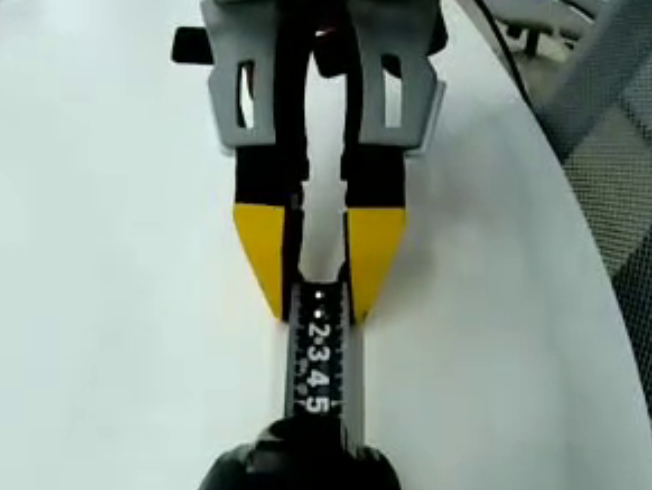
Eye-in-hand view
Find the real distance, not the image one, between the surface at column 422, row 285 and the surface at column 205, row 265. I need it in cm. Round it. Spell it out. ten centimetres
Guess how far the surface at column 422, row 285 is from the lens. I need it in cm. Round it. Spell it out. twenty-one centimetres
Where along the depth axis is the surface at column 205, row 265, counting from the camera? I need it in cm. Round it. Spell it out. twenty-two centimetres
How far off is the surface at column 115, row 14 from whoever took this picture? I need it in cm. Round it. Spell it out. fifty-four centimetres
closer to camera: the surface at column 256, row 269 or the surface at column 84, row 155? the surface at column 256, row 269
